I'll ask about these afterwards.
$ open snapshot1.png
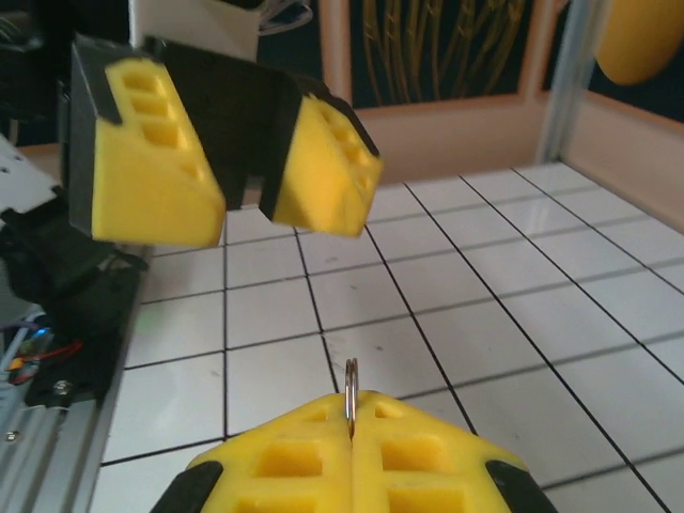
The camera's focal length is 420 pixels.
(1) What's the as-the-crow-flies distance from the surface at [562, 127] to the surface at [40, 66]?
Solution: approximately 32.3 inches
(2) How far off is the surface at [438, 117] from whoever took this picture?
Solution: approximately 29.2 inches
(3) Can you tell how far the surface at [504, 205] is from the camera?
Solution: approximately 25.3 inches
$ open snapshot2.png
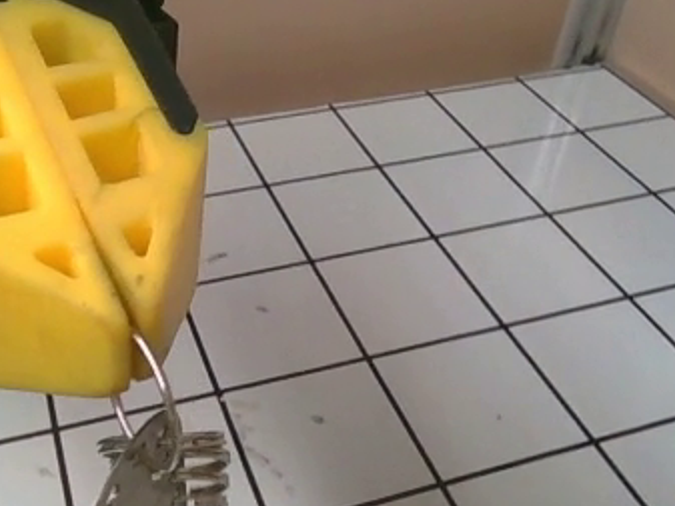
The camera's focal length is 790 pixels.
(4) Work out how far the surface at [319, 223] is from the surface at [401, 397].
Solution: approximately 7.0 inches
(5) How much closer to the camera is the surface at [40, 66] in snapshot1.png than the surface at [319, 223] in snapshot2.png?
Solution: 15.8 inches
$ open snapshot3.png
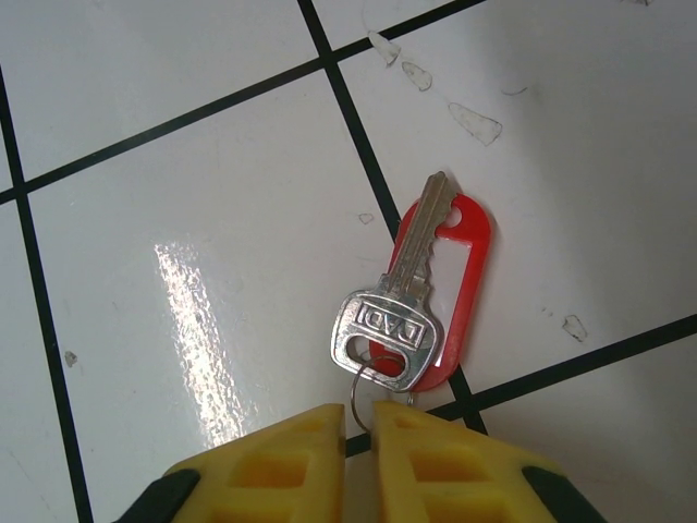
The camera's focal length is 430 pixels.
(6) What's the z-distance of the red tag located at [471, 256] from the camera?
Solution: approximately 4.2 inches
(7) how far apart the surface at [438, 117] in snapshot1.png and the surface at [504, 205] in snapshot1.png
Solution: approximately 8.3 inches
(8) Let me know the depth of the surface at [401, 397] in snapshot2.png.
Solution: approximately 19.4 inches
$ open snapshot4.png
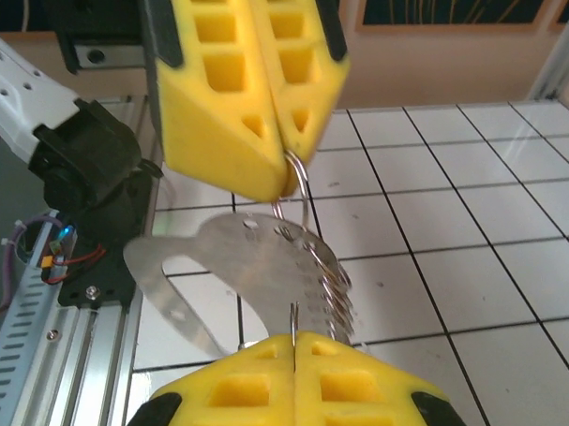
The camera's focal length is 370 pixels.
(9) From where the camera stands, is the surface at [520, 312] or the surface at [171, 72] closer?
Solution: the surface at [171, 72]
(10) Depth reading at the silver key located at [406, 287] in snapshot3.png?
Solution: approximately 4.1 inches
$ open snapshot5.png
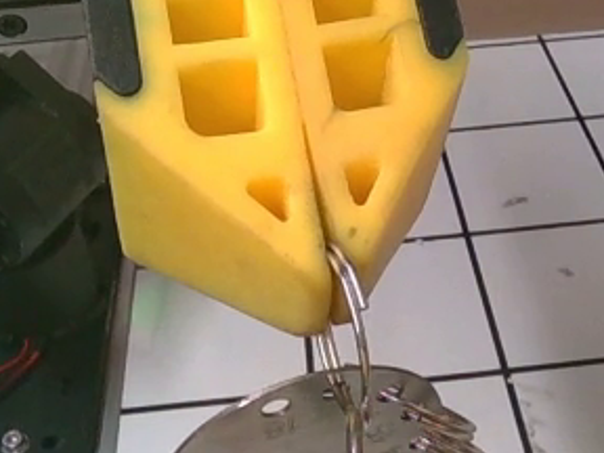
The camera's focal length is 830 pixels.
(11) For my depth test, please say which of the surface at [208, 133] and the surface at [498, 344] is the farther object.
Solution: the surface at [498, 344]
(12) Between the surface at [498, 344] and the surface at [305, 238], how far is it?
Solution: approximately 14.0 inches
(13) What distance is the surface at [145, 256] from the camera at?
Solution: approximately 4.8 inches
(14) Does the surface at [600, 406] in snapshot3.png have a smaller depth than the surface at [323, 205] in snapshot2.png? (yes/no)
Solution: yes
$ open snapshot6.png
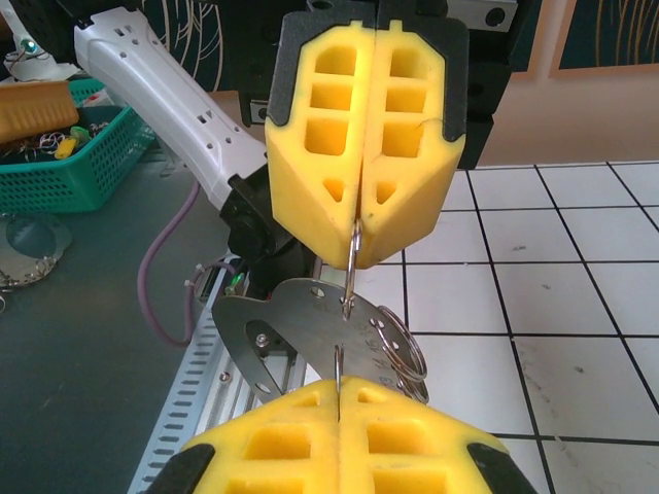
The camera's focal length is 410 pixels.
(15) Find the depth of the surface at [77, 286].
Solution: approximately 20.4 inches
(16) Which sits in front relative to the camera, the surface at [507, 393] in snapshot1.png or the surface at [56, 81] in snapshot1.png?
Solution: the surface at [56, 81] in snapshot1.png
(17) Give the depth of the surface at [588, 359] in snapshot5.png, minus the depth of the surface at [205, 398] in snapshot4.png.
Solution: 14.2 inches
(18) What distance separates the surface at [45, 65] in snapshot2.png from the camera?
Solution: approximately 4.7 inches
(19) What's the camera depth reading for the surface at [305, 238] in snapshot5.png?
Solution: approximately 4.0 inches
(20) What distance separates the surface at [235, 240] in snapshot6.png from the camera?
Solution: approximately 15.4 inches
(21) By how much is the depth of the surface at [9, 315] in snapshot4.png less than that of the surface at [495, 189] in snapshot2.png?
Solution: 12.4 inches
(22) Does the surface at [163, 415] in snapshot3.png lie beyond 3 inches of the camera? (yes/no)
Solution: yes
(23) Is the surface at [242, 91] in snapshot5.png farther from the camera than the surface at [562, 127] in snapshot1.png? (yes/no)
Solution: no
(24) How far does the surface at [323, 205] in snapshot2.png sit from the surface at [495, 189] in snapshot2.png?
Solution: approximately 5.7 inches
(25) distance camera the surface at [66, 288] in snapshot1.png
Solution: approximately 15.2 inches
